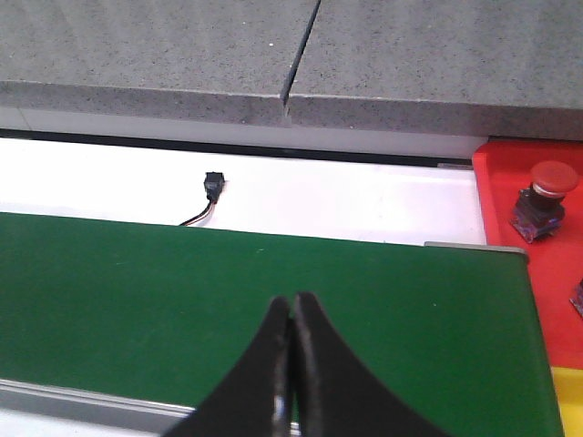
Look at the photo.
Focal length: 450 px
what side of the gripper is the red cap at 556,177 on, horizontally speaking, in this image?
Right.

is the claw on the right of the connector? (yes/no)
Yes.

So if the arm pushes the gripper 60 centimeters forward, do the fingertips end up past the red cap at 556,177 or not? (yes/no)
Yes.

